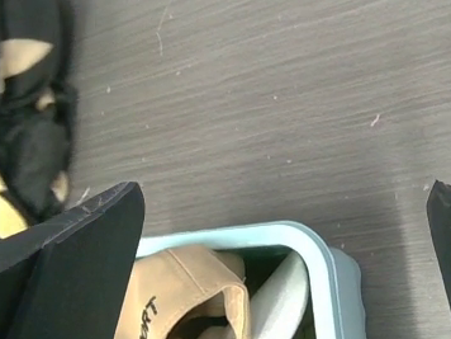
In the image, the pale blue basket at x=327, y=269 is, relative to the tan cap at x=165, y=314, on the right.
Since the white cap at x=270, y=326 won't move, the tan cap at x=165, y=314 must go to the right in the image to meet it.
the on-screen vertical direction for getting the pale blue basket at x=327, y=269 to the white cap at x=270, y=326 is down
